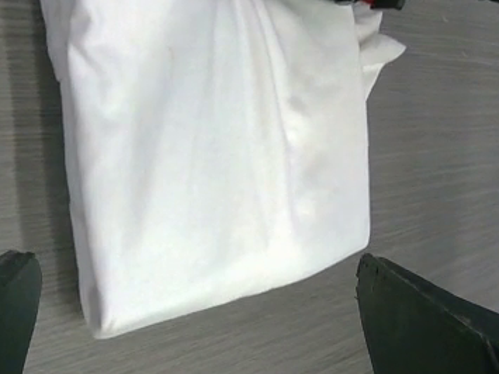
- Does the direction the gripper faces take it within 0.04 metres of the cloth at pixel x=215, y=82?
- Nope.
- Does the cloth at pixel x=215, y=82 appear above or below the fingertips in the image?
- Above.
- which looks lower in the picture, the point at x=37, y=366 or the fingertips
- The point at x=37, y=366.
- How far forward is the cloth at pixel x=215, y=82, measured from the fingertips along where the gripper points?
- 147 millimetres.
